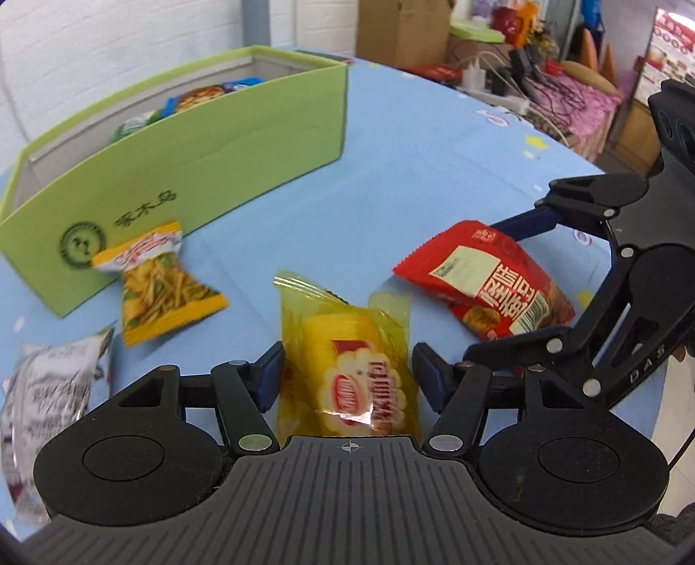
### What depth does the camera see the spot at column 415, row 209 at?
0.249 m from the camera.

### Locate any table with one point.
column 435, row 174

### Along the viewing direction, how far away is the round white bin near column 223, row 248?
No round white bin in view, so I can't say.

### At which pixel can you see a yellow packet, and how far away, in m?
column 348, row 370, 0.115 m

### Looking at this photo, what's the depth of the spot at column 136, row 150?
It's 0.150 m away.

